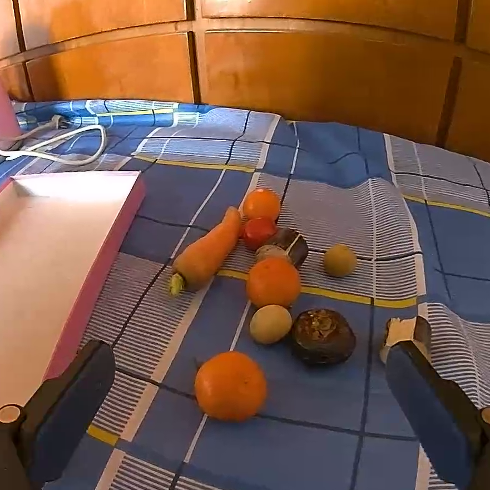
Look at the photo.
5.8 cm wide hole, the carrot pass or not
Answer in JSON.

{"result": true}

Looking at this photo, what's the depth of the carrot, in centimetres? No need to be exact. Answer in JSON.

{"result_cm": 26}

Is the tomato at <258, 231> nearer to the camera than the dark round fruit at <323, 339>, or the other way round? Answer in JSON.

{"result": "dark round fruit"}

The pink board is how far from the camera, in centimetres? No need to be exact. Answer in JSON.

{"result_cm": 24}

